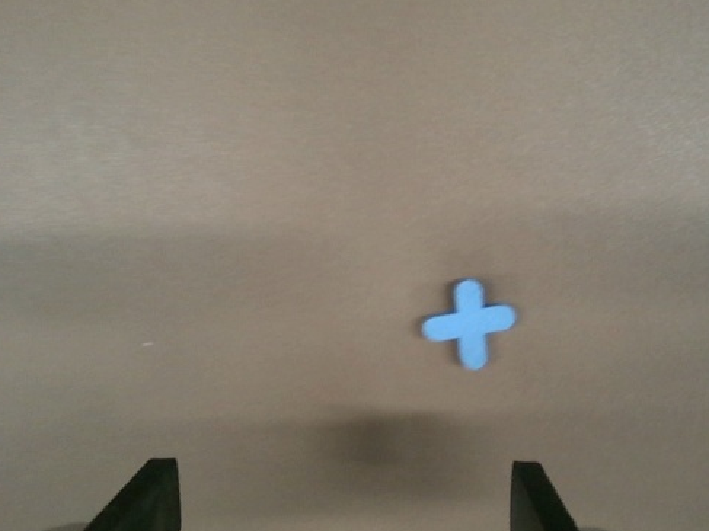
### Forward distance along the gripper's pointing direction, fingertips to the blue cross-shaped letter at (470,320)?
The axial distance from the jaws to the blue cross-shaped letter at (470,320) is 0.026 m.

### Should the jaws be shifted right to match up with the blue cross-shaped letter at (470,320)?
Yep.

### image from the wrist: is it up or down to get on the blue cross-shaped letter at (470,320)
To aim directly at the blue cross-shaped letter at (470,320), the end effector must shift, in its own camera frame, up.

